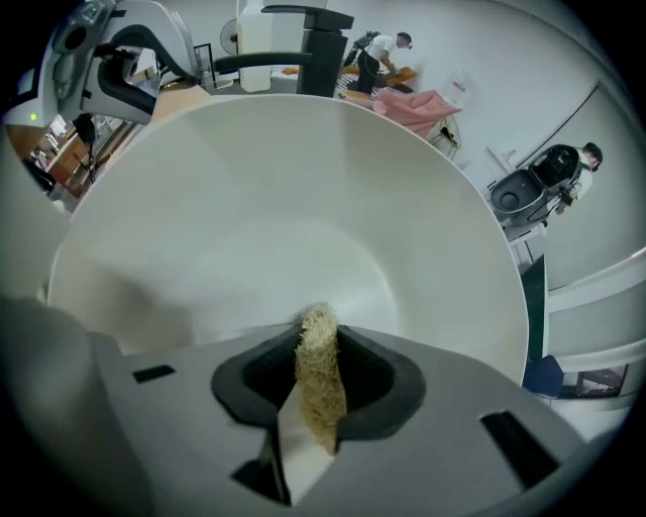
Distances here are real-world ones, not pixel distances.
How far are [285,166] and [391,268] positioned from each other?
130 mm

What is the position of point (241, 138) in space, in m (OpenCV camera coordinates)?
(-0.060, -0.087, 0.092)

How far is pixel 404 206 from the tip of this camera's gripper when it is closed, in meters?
0.123

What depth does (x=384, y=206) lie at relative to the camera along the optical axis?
0.128 metres

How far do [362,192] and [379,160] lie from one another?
0.031 meters

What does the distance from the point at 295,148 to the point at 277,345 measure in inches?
5.52

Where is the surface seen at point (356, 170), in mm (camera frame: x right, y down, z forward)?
(31, -72, 121)

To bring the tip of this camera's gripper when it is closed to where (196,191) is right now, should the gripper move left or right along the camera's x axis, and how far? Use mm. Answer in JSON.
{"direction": "left", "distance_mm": 91}

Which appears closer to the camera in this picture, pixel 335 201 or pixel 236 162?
pixel 236 162

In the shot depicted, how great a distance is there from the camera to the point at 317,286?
12.3 cm

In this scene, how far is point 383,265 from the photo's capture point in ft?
0.448

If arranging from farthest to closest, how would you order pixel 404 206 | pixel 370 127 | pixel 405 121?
1. pixel 405 121
2. pixel 404 206
3. pixel 370 127

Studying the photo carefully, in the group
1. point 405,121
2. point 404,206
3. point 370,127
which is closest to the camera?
point 370,127

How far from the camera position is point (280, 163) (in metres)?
0.114

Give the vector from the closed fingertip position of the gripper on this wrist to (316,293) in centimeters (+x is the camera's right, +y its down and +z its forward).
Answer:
(0.3, -2.0, 1.5)

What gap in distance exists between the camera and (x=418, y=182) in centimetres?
10.6

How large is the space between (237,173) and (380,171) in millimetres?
118

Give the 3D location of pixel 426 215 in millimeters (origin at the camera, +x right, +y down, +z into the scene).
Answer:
(90, -32, 114)

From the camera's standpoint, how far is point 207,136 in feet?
0.262

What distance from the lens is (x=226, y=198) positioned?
111 millimetres

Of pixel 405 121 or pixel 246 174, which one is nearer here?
pixel 246 174

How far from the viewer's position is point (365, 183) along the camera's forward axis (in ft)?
0.410

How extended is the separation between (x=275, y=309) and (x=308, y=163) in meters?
0.123

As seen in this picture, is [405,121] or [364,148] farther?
[405,121]

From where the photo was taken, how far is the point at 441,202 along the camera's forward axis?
103mm

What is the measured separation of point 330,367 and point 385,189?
0.144 meters
